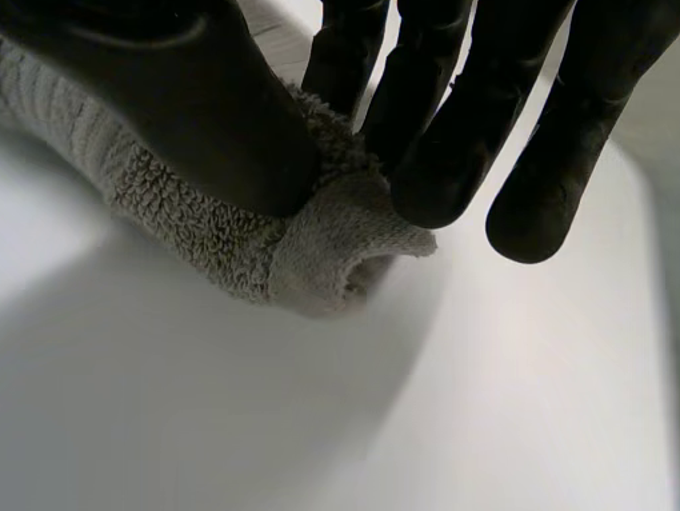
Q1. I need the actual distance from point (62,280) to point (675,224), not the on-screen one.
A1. 665 mm

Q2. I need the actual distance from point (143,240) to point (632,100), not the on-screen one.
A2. 578 mm

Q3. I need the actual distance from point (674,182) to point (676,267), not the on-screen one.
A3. 115 mm

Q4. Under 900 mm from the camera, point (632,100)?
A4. yes

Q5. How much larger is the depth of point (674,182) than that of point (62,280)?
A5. 435 mm

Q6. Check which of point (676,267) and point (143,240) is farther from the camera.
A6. point (676,267)

